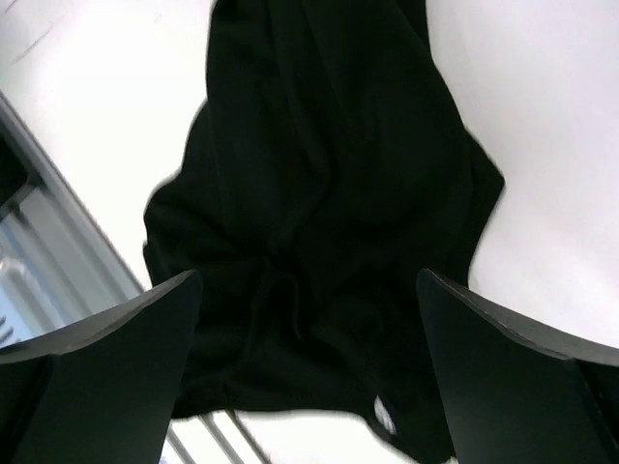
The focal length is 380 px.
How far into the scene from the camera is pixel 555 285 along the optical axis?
22.8cm

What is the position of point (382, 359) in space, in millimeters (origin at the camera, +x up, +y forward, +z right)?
(-69, 213, 41)

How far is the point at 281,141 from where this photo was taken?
230 millimetres

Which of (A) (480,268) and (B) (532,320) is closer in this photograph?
(B) (532,320)

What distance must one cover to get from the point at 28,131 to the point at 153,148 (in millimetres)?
111

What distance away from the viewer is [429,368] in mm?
213

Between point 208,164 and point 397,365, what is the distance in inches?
6.76

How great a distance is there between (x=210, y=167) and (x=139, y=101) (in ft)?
0.284

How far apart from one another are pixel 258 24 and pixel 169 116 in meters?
0.106

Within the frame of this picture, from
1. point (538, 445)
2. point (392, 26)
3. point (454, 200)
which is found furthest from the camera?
point (454, 200)

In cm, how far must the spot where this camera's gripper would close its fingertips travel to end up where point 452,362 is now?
6.0

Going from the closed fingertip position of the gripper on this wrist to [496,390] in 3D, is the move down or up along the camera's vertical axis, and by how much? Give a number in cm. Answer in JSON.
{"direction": "down", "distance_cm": 1.9}

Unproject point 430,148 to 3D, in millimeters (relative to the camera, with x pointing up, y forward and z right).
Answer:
(52, 221, 71)

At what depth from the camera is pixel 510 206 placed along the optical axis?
0.233 m

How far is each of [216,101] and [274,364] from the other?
0.538ft

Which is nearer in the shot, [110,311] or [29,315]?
[110,311]

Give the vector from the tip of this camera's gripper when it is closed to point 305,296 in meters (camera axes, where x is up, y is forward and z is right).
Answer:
(-0.020, 0.088, -0.002)

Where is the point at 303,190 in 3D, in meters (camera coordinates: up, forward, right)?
(0.029, 0.236, -0.005)

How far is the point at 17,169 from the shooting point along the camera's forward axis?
0.282 m

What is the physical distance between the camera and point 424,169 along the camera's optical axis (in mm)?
223

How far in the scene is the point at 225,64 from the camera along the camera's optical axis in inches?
8.38

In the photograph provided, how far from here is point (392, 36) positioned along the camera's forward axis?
20.4cm

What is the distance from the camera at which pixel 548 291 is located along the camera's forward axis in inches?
8.99

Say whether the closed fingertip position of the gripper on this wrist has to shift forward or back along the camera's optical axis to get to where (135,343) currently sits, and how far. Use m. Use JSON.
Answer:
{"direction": "back", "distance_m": 0.052}

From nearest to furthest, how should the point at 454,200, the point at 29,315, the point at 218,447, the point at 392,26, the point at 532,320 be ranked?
1. the point at 532,320
2. the point at 392,26
3. the point at 454,200
4. the point at 218,447
5. the point at 29,315

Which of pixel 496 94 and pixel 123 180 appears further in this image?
pixel 123 180

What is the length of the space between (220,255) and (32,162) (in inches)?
7.14
